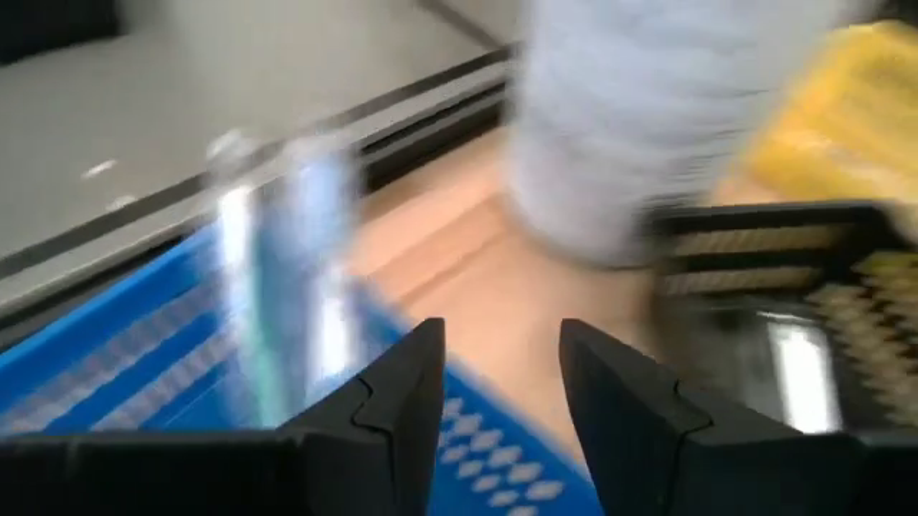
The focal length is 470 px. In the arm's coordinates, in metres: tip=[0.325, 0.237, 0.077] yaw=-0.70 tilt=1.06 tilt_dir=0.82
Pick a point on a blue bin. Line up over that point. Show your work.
Blue bin: pixel (119, 370)
Going straight down, the gripper lands at: (494, 384)
Gap right in the image ≈ -0.116 m
Gap up in the image ≈ 0.012 m
Image right, in the arm's axes = (cos(yaw), sin(yaw)) = (cos(-0.70), sin(-0.70)) = (0.765, -0.644)
Image up, in the arm's axes = (-sin(yaw), cos(yaw)) = (0.644, 0.765)
Move = gap right × image right + gap up × image up = -0.116 × (0.765, -0.644) + 0.012 × (0.644, 0.765) = (-0.081, 0.084) m
Target = tip + move = (0.325, 0.237) + (-0.081, 0.084) = (0.244, 0.321) m
Length of the move = √((-0.081)² + 0.084²) = 0.117 m
Lined up already (within 0.02 m)? 0.117 ≥ 0.02, so no
